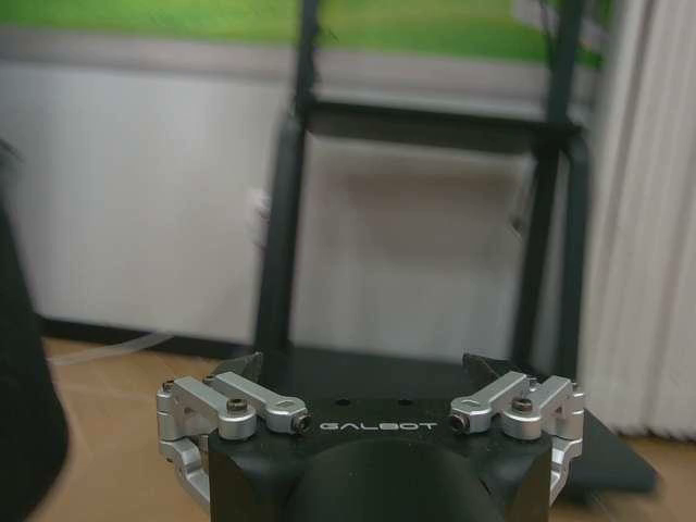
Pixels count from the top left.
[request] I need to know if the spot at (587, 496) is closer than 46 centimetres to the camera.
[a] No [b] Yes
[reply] [a] No
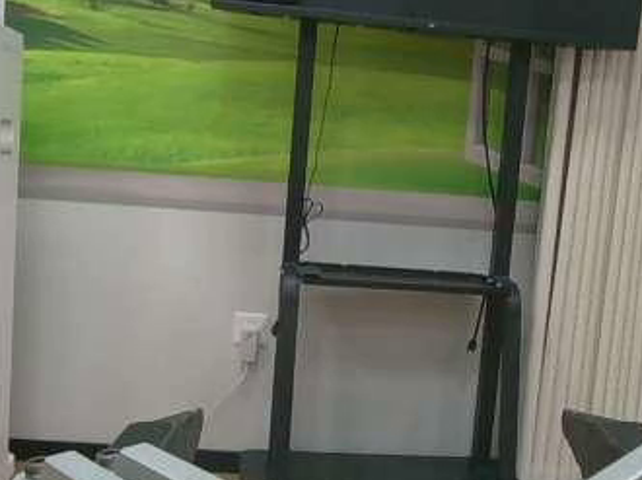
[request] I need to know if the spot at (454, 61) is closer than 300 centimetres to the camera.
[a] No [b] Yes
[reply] [b] Yes
